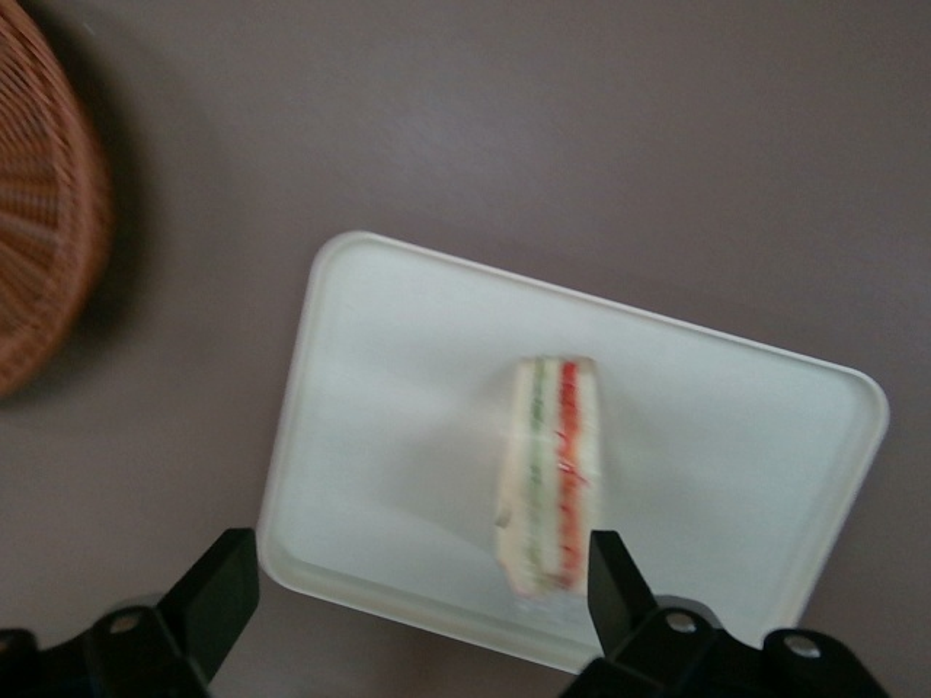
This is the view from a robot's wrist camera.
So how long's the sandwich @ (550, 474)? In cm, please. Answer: 14.6 centimeters
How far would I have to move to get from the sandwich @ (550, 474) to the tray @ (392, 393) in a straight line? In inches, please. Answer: 4.7 inches
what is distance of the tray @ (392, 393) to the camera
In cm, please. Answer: 38.7 centimeters
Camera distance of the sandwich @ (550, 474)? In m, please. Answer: 0.345 meters
